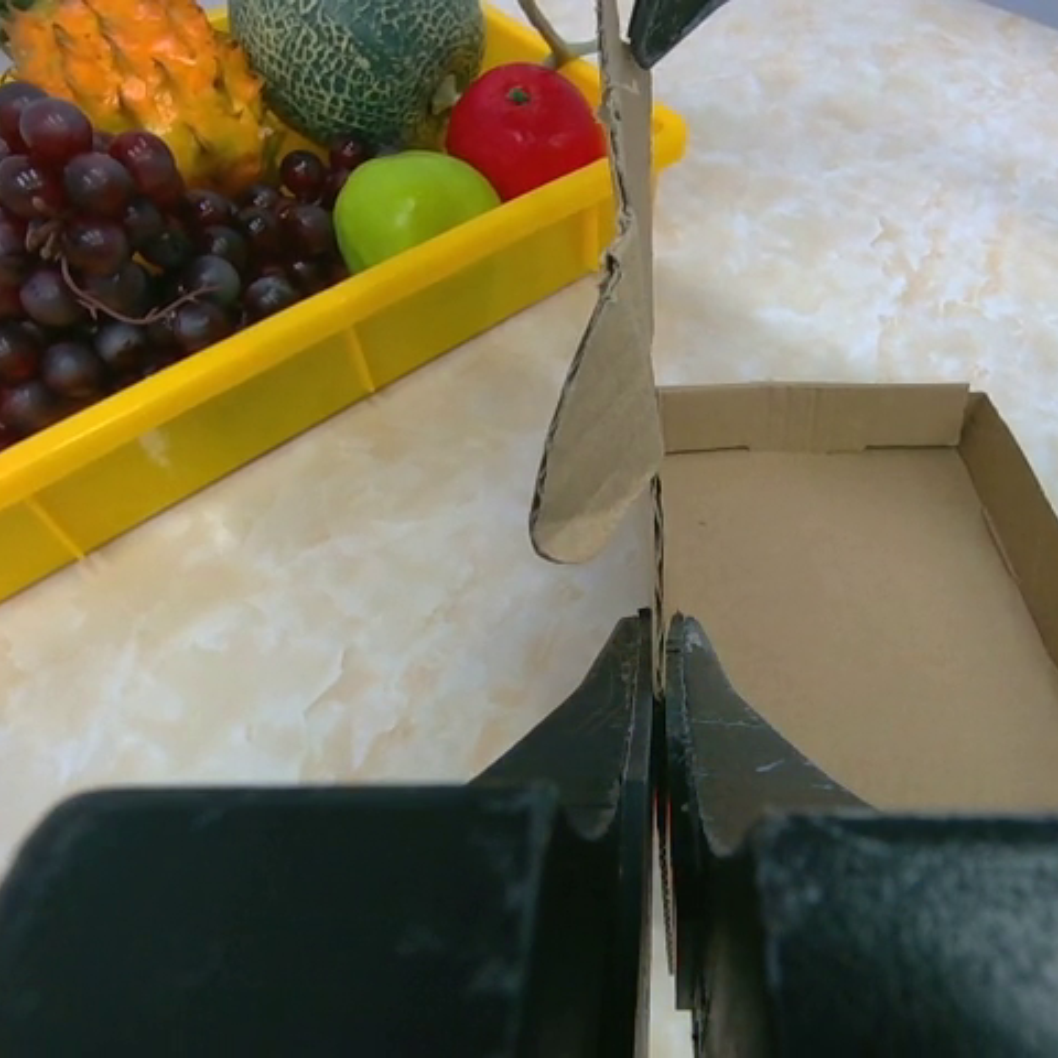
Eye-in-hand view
How far away from the viewer does the green fruit at (373, 71) sit, in millimeters? Return JSON. -> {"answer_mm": 390}
The yellow tray at (40, 505) or the green apple at (408, 197), farther from camera? Return JSON. -> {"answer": "green apple"}
